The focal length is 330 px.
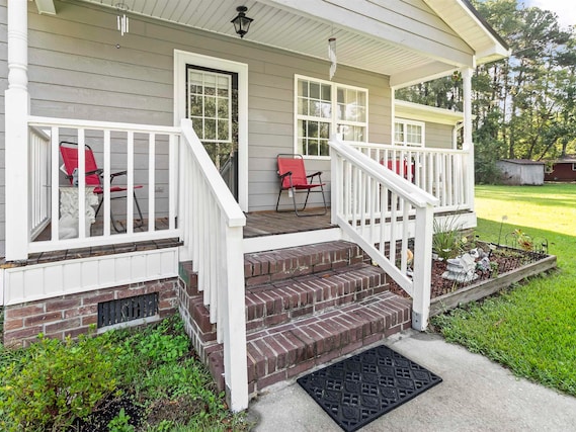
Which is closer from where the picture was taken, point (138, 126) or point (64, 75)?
point (138, 126)

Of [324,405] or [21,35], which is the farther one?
[21,35]

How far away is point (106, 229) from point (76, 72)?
2129mm

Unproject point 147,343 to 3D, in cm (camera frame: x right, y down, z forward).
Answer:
(-97, 88, 229)

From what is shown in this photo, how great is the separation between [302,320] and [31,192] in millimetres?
2072

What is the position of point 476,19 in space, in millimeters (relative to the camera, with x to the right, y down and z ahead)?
(2443, -2551, 4387)

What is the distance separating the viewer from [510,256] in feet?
13.7

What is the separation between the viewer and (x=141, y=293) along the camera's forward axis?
2.51 meters

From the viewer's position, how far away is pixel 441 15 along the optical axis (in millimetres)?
4418

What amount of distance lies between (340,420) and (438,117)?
9.23m

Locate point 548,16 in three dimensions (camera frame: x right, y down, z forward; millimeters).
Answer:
(18412, -14122, 24024)

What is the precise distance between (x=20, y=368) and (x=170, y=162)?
1.67 m

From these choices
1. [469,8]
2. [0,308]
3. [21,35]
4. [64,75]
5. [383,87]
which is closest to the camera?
[21,35]

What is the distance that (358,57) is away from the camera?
5212 mm

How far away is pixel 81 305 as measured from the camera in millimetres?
2316

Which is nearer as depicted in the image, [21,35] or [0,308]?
[21,35]

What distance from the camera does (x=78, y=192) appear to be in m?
2.43

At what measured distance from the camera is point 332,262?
2946mm

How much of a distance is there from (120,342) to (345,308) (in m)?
1.65

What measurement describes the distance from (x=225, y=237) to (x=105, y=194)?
4.26ft

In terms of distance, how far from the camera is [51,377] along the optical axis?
4.89 feet

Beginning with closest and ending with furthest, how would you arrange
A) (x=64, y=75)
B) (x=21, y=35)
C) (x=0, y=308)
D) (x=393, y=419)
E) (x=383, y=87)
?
1. (x=393, y=419)
2. (x=21, y=35)
3. (x=0, y=308)
4. (x=64, y=75)
5. (x=383, y=87)

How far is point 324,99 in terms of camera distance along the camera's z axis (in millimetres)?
5412
